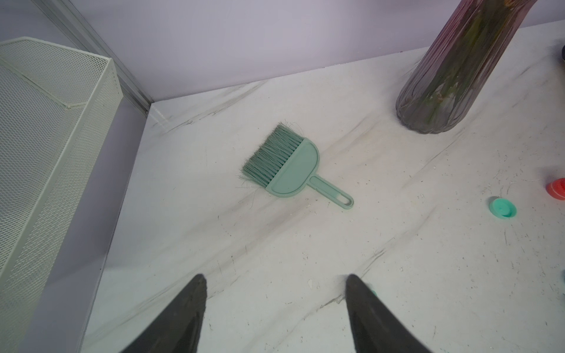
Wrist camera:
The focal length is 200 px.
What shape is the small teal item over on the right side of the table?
It is round, like a little bottle cap.
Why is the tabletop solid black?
It's not black; it's white with grey veins.
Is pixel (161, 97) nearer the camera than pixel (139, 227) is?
no
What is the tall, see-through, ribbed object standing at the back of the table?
It looks like a glass vase.
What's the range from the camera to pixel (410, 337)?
I'd estimate 0.061 m.
